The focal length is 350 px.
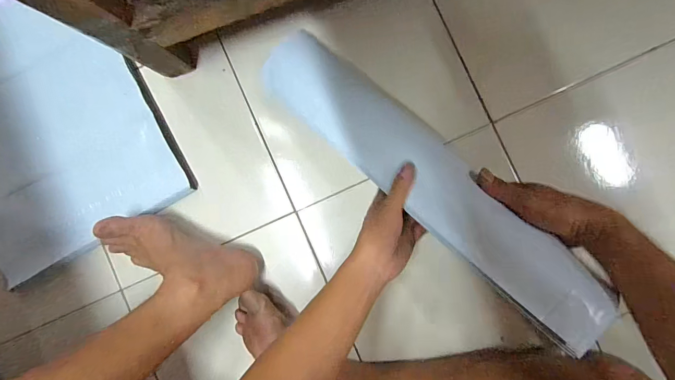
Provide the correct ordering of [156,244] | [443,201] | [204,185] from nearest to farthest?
1. [443,201]
2. [156,244]
3. [204,185]

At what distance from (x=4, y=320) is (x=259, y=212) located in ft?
1.494

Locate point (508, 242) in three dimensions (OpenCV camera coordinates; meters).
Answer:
(0.180, 0.055, 0.364)

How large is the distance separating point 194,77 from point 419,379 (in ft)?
1.738

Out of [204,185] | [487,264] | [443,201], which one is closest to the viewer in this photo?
[487,264]

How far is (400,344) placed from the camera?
48.2 centimetres

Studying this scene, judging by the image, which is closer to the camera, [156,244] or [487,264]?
[487,264]

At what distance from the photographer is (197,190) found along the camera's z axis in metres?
0.515

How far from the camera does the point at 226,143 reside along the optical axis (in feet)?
1.698

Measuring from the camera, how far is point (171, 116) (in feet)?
1.722

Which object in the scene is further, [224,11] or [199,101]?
[199,101]

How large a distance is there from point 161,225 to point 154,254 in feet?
0.131

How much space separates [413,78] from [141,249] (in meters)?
0.448

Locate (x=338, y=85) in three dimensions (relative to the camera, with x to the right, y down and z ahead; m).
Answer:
(0.002, -0.143, 0.476)

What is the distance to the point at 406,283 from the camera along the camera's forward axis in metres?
0.490

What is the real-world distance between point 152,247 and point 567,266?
495 millimetres

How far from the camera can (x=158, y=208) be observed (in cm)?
50.7

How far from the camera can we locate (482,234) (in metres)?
0.370

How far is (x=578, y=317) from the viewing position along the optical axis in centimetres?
32.5

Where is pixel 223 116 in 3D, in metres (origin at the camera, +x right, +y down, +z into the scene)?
(-0.170, -0.110, 0.516)

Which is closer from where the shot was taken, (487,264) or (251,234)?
(487,264)

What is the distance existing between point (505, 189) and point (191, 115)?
44.1cm

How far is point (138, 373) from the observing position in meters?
0.385
